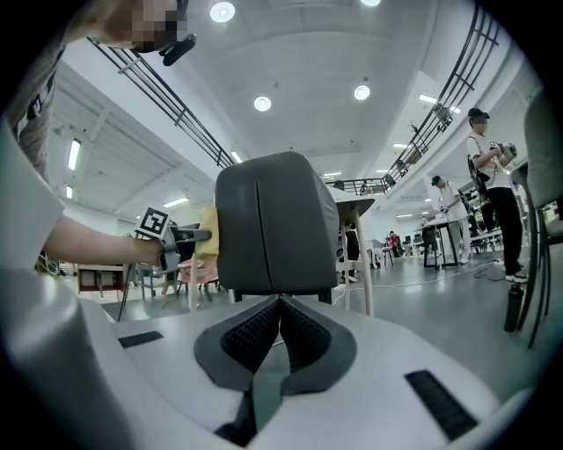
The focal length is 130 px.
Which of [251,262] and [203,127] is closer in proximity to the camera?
[251,262]

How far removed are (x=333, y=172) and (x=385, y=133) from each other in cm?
456.2

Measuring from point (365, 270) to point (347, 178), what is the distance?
10255 mm

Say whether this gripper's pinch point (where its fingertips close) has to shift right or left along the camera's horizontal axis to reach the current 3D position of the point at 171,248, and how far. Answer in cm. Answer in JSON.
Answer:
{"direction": "left", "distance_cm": 26.2}

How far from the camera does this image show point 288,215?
36.1 cm

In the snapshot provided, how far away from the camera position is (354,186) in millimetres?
5845

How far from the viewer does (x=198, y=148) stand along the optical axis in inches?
95.78

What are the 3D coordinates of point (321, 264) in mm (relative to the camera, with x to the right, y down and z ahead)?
(108, 102, 345)

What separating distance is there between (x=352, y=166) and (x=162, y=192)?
1023.3cm

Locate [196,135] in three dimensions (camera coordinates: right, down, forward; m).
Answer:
(-2.112, -2.281, 2.586)

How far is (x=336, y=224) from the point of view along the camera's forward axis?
0.398m

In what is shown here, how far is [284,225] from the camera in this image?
36.3 cm

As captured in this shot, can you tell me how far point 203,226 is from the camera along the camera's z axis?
364 mm

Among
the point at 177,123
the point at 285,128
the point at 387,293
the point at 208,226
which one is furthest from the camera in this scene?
the point at 285,128

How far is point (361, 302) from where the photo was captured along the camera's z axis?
3.839ft

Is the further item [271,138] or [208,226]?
[271,138]

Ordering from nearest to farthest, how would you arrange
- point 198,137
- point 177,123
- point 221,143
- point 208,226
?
1. point 208,226
2. point 177,123
3. point 198,137
4. point 221,143

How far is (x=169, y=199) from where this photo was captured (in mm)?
3822

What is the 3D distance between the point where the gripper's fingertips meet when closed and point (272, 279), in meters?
0.283

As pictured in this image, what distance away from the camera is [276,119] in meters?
4.872

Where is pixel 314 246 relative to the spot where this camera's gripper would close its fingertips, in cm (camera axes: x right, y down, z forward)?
(9.5, -0.1, 24.2)

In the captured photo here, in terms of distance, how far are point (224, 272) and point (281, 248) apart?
0.216m

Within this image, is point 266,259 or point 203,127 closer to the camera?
point 266,259

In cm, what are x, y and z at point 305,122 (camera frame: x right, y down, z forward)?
(109.7, -478.4, 509.5)

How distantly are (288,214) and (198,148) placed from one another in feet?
10.848

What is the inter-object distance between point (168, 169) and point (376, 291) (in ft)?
15.448

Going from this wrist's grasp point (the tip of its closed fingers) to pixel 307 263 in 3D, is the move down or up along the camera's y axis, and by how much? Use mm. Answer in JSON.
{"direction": "down", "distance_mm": 45}
